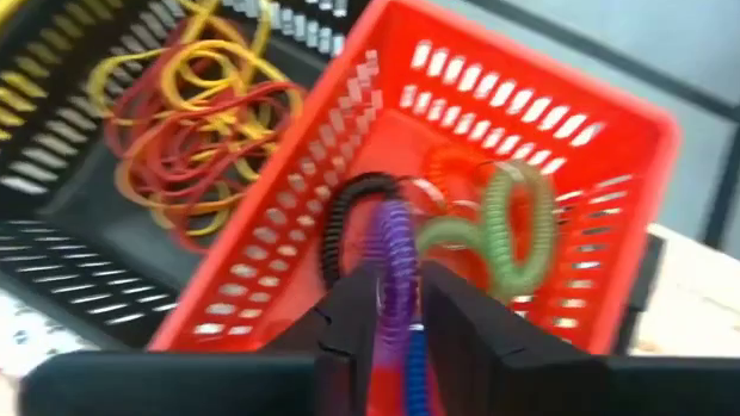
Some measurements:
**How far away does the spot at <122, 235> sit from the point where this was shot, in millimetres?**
Approximately 166 mm.

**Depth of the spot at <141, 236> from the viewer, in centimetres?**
Approximately 16.7 cm.

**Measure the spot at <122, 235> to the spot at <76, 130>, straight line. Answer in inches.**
Approximately 2.0 in.

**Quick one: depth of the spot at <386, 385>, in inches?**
Approximately 5.8 in.

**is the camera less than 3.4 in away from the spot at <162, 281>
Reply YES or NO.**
NO.

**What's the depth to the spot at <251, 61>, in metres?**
Approximately 0.174 m.

